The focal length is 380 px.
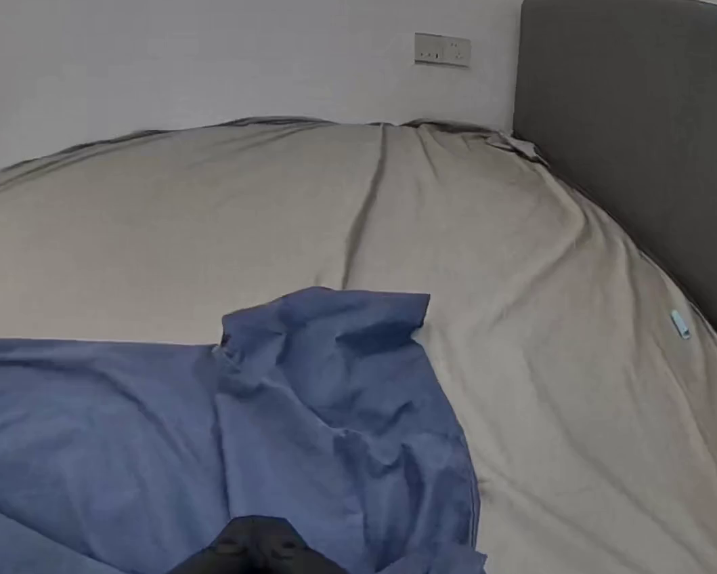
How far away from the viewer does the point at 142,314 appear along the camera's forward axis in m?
0.378

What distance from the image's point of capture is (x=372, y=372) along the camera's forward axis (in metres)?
0.318

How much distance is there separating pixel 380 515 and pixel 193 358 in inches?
8.35

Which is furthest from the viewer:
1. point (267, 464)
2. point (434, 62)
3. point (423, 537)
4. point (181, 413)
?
point (434, 62)

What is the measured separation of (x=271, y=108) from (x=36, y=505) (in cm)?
121.6

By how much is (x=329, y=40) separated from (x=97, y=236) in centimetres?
90.8

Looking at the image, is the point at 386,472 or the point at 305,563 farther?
the point at 386,472

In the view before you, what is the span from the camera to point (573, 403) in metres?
0.330

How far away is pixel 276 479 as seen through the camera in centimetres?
22.9

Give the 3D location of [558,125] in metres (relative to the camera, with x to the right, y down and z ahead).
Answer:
(0.549, -0.441, 0.922)

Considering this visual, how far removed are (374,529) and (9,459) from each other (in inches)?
11.80

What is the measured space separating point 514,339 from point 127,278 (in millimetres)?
466

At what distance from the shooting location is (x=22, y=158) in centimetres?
105.1

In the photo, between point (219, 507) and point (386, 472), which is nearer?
point (219, 507)

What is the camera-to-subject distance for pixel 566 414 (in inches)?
12.54

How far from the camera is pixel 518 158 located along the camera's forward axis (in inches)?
39.66

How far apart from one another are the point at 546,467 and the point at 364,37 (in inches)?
46.65

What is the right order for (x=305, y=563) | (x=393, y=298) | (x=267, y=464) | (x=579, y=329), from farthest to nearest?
1. (x=579, y=329)
2. (x=393, y=298)
3. (x=267, y=464)
4. (x=305, y=563)

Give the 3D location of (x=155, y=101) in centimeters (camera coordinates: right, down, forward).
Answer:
(-61.2, -64.3, 106.7)

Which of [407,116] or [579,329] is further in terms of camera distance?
[407,116]

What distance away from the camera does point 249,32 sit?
0.998 metres

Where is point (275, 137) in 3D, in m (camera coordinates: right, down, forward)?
(-0.205, -0.411, 0.998)

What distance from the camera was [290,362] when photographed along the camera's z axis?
310mm
